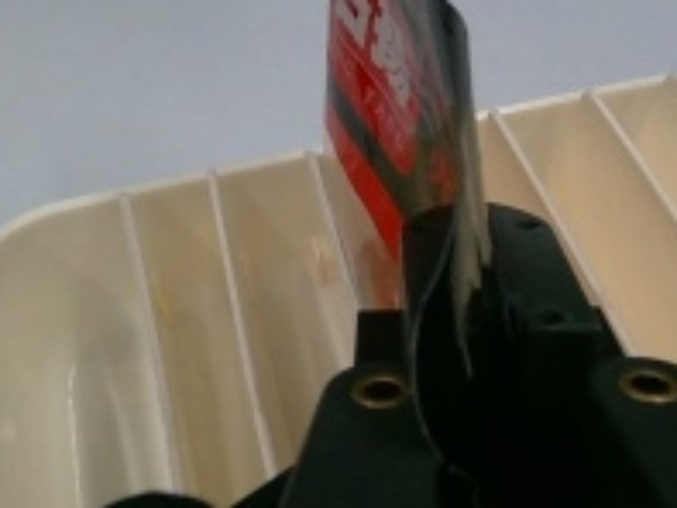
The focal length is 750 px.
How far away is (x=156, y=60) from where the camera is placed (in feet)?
0.966

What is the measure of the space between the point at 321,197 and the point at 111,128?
0.108m

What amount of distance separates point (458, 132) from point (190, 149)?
194 millimetres

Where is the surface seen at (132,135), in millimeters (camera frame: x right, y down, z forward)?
(-73, -43, 273)

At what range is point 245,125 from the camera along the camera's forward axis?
0.275 m

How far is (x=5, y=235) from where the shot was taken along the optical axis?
183 mm

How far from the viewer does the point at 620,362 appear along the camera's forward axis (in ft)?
0.242

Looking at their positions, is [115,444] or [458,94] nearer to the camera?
[458,94]

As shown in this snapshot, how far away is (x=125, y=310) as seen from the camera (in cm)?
22.0

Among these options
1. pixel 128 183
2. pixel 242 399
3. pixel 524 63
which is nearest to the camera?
pixel 242 399

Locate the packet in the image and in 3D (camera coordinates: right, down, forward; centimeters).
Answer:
(400, 80), at (0.9, -2.5, 10.6)

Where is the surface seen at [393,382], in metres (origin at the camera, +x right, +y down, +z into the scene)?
(0.006, 0.013, 0.075)

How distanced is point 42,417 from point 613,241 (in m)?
0.160

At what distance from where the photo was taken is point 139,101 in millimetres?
282

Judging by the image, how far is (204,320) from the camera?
22.5 cm

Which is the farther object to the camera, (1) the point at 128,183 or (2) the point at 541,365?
(1) the point at 128,183

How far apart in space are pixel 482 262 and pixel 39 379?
0.526 feet

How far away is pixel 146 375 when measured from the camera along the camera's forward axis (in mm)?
220
